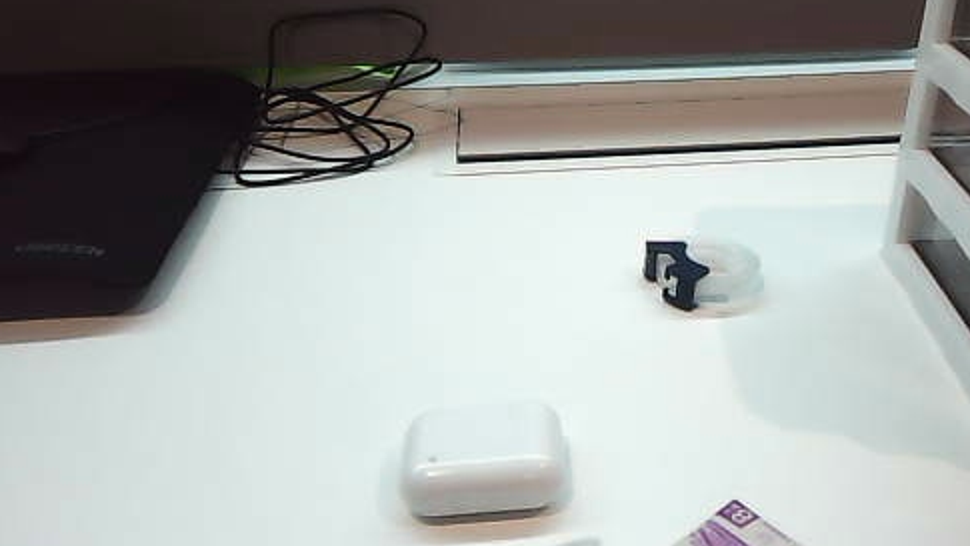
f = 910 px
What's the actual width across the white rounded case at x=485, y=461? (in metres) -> 0.038 m
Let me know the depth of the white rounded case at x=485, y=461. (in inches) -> 11.8 in
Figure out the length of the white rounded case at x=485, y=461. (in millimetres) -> 55 mm
